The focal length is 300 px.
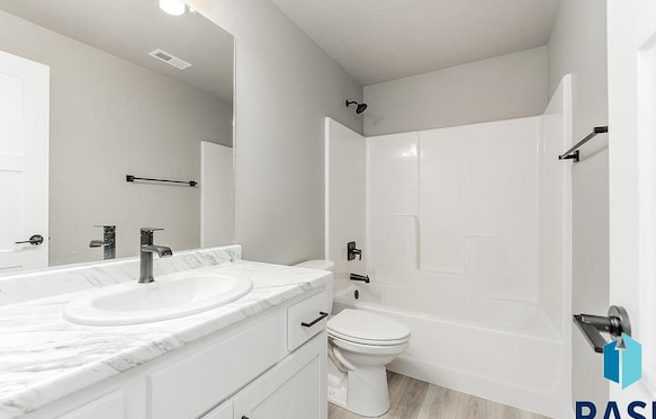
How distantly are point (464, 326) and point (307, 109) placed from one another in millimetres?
1774

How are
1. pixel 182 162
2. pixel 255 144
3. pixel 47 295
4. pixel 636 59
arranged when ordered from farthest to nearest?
pixel 255 144 > pixel 182 162 > pixel 47 295 > pixel 636 59

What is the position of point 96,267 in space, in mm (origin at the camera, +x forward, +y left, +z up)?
(970, 768, -191)

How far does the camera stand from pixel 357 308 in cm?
220

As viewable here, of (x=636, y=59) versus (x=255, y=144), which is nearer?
(x=636, y=59)

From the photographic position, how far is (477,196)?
252 centimetres

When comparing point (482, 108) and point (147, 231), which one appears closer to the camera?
point (147, 231)

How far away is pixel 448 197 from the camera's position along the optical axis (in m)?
2.63

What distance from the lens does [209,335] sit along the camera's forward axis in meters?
0.72

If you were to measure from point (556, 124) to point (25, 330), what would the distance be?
8.25ft

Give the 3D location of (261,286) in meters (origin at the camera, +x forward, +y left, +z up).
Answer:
(0.99, 0.22, -0.26)

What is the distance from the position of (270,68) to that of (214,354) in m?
1.58

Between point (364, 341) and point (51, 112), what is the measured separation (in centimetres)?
164

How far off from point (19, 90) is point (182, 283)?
0.75 m

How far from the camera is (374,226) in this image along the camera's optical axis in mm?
2929

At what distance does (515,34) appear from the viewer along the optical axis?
2.19 m

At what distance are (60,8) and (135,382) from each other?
1.14 meters

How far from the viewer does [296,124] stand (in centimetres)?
200

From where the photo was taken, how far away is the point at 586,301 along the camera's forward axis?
1399 mm

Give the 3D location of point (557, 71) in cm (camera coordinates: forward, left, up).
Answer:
(198, -146, 88)

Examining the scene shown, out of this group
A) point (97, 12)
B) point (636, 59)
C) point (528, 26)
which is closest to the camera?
point (636, 59)

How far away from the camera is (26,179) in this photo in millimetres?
857

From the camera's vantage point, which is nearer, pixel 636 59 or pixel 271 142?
pixel 636 59
